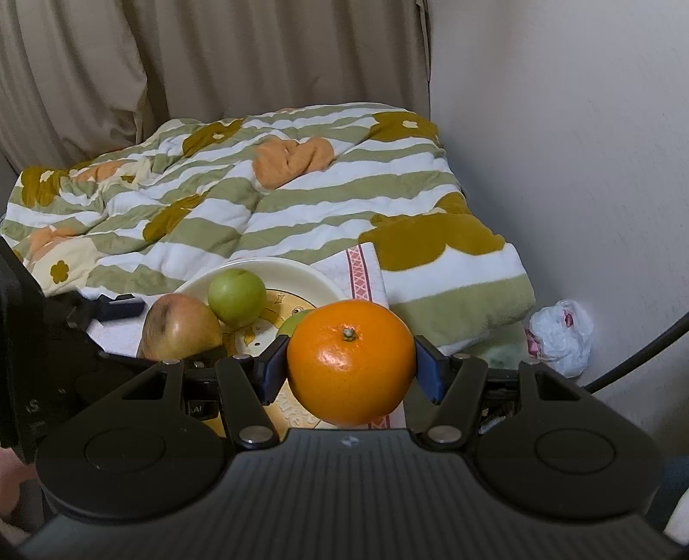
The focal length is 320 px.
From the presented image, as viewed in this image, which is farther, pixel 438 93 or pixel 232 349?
pixel 438 93

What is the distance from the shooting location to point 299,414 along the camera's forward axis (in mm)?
228

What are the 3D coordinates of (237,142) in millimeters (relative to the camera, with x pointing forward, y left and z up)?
(944, 360, 397)

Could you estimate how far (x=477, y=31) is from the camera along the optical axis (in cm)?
64.1

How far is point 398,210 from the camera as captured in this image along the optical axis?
0.656m

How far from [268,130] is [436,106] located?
62.5cm

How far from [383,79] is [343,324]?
4.423 feet

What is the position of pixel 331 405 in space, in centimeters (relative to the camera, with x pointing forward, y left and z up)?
(10.9, 0.6, -5.0)

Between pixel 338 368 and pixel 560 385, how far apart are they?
0.073 meters

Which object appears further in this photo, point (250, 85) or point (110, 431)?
point (250, 85)

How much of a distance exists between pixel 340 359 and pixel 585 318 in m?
0.614

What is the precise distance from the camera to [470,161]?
93.0 centimetres

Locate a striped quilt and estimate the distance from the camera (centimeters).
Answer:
(257, 206), 73.3 centimeters

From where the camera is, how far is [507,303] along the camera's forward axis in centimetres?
41.1

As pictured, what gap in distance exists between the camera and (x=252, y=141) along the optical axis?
0.917 metres

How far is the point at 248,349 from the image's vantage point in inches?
10.55

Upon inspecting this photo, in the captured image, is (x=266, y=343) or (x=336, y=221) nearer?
(x=266, y=343)

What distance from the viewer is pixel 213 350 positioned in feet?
0.744
